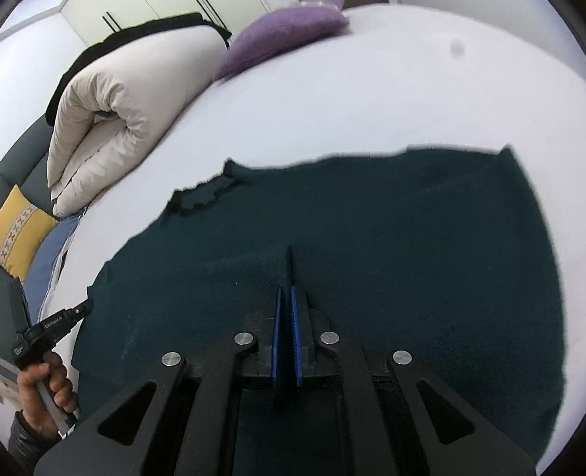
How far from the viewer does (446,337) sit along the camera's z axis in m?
0.077

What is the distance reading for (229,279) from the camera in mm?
145

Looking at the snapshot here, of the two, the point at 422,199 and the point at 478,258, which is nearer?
the point at 478,258

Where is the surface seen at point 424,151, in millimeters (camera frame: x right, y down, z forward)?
(88, -57, 131)

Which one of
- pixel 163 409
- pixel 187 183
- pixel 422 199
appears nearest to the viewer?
pixel 163 409

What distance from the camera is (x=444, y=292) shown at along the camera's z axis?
8.7 centimetres

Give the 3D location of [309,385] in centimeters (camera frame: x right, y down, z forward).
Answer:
(0.5, 4.6, 6.3)

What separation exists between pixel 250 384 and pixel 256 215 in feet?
0.411

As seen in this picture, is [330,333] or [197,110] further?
[197,110]

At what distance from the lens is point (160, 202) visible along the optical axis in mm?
300

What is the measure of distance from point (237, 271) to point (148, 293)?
100 mm

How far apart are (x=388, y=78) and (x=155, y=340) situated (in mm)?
367

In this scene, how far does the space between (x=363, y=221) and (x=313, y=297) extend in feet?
0.162

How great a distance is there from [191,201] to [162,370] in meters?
0.196

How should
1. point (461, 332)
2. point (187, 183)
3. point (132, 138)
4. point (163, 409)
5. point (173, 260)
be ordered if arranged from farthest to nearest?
point (132, 138) > point (187, 183) > point (173, 260) > point (461, 332) > point (163, 409)

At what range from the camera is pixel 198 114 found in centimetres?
49.7

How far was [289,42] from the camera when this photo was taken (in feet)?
1.678

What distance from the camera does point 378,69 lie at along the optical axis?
0.255m

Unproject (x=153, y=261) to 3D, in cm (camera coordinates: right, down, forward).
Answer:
(-13.6, 2.3, 20.0)

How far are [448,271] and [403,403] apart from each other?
0.223ft

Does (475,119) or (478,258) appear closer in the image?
(478,258)

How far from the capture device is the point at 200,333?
0.430 ft

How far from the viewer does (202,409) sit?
0.142ft
